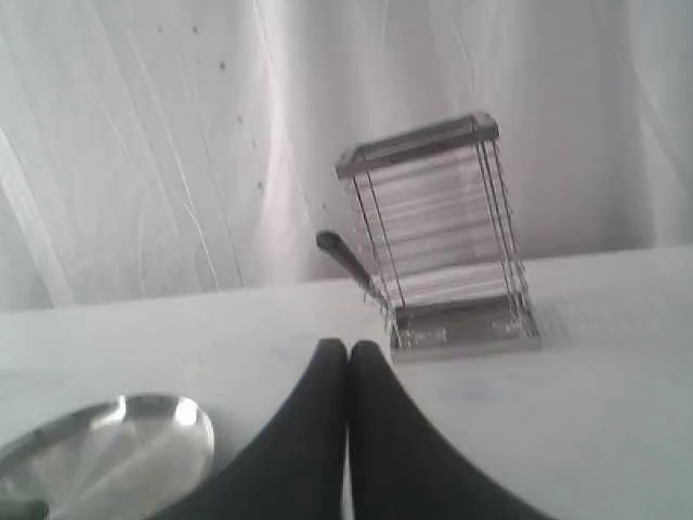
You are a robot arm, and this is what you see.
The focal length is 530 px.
The nearer to the camera, of the point at (510, 350) and the point at (170, 372), is the point at (510, 350).
The point at (468, 218) has a depth from the camera of 773 mm.
The distance separating the point at (468, 218) and the point at (394, 24) is roughly 284 mm.
The direct distance between the point at (510, 350) and the point at (62, 434) works out to 456 mm.
The photo places the point at (413, 312) at a depth of 668 mm.
The point at (62, 434) lies at roughly 534 mm from the camera.
